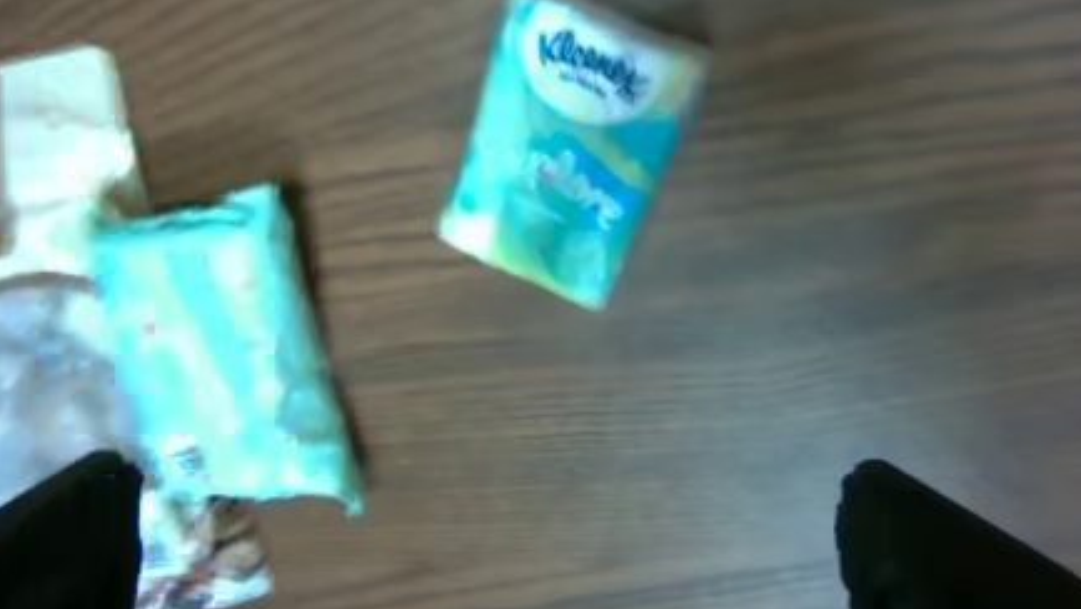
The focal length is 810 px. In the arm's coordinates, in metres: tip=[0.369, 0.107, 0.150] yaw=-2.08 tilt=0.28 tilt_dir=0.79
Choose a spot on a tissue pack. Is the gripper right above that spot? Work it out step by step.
Tissue pack: at (570, 148)
Going straight down, the gripper lands at: (637, 178)
Error right in the picture: about -0.018 m
Error up in the picture: about 0.006 m
Picture right, in the arm's axes = (cos(yaw), sin(yaw)) = (cos(-2.08), sin(-2.08)) = (-0.487, -0.873)
Picture up, in the arm's axes = (-sin(yaw), cos(yaw)) = (0.873, -0.487)
Move = error right * picture right + error up * picture up = -0.018 * (-0.487, -0.873) + 0.006 * (0.873, -0.487) = (0.014, 0.013) m
Target = tip + move = (0.369, 0.107) + (0.014, 0.013) = (0.383, 0.120) m
Length of the move = sqrt(0.014^2 + 0.013^2) = 0.019 m
Lined up (within 0.02 m)? 0.019 < 0.02, so yes
